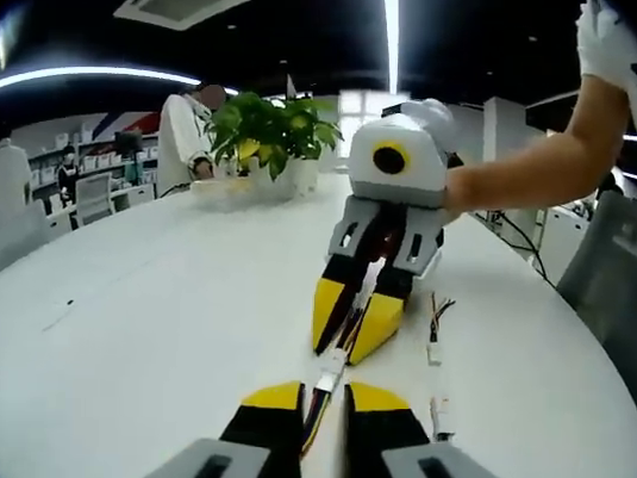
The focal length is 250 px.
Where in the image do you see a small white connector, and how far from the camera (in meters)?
[330,376], 0.126 meters

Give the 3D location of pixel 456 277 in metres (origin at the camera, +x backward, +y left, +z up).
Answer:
(-0.263, -0.163, -0.042)

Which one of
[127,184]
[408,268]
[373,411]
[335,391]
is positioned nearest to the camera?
[373,411]

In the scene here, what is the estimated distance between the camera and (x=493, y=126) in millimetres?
3820

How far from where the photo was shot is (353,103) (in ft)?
17.096

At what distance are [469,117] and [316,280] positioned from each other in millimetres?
6232

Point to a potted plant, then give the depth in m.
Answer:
(267,131), 0.571 m

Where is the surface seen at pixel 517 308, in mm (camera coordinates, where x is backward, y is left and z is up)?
(-193, -207, -66)

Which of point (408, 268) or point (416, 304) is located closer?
point (408, 268)

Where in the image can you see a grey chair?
(630, 280)

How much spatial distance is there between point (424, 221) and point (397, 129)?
7.4cm

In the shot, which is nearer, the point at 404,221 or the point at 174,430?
the point at 174,430

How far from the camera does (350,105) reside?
17.173 feet

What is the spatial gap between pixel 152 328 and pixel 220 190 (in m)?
0.460

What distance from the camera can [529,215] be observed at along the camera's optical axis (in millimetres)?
2666

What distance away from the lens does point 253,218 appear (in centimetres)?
50.1

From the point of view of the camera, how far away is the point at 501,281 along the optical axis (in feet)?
0.813

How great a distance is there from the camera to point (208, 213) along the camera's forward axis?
566 millimetres

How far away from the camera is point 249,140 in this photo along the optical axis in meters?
0.548

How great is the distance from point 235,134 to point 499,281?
631 millimetres

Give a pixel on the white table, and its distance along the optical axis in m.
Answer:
[130,316], 0.179 m
